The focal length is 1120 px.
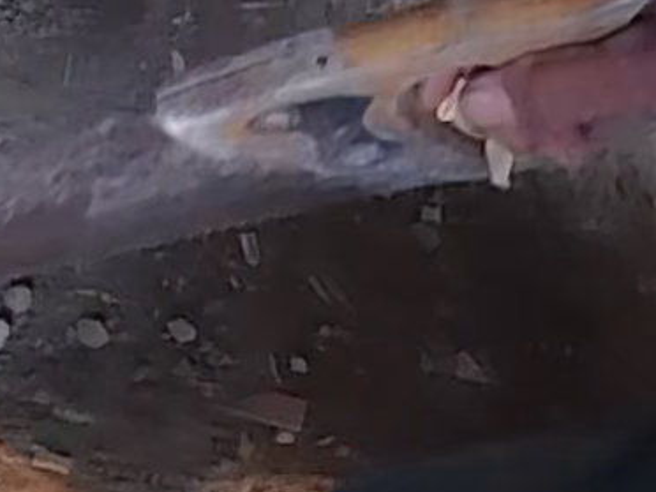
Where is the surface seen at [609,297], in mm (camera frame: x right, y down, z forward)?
(184, 32, 788)

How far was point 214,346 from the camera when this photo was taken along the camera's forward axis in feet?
2.609

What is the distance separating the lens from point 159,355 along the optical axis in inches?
31.17

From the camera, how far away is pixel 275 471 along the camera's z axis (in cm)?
75.8

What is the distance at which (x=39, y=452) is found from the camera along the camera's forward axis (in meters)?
0.750

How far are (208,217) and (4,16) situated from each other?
1.695 feet

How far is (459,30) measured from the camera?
368 millimetres

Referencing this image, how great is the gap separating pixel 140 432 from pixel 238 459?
0.070 meters

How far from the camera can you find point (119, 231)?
48.5 cm

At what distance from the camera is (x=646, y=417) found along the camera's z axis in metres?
0.746

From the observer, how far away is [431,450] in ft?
2.493

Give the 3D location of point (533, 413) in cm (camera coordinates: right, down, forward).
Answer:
(13.1, 10.8, 76.9)

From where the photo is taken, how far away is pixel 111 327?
2.617 ft

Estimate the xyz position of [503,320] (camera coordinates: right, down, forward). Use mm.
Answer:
(117, 49, 797)
